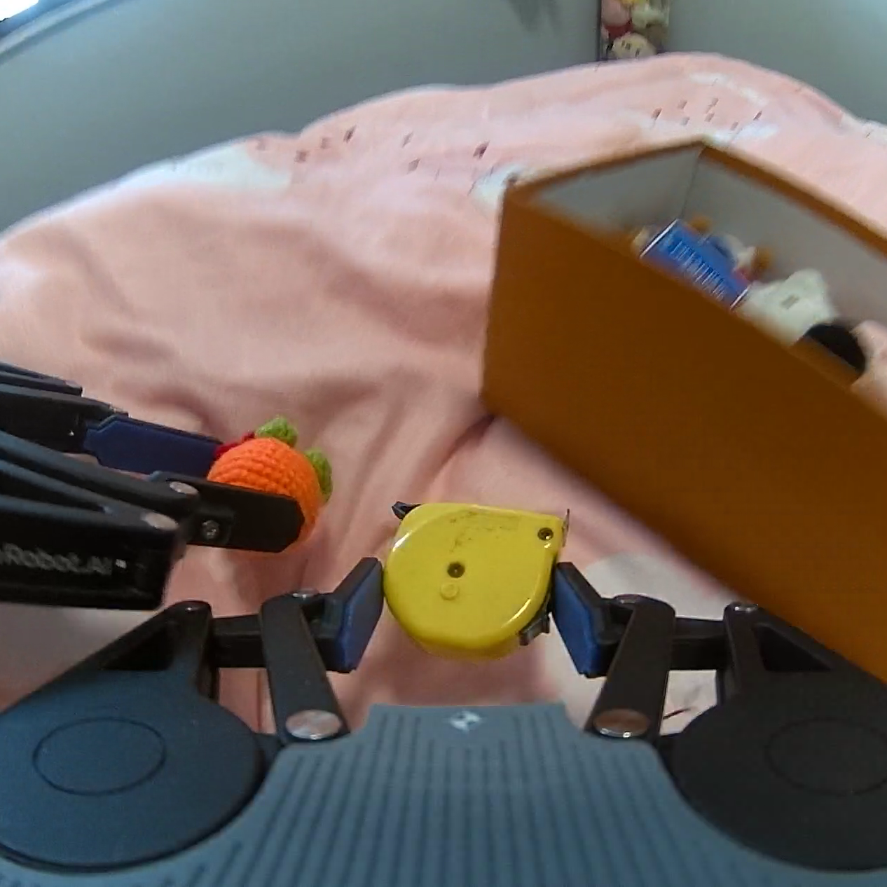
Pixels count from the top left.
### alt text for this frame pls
Two robot grippers hold small objects over a pink bedspread, next to an open box of odds and ends.

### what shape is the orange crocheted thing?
It's roughly round, like a ball.

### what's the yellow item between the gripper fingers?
It's a tape measure.

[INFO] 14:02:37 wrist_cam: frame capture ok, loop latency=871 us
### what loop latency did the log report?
The log reported a loop latency of 871 us.

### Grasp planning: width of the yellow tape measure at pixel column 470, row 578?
43 mm

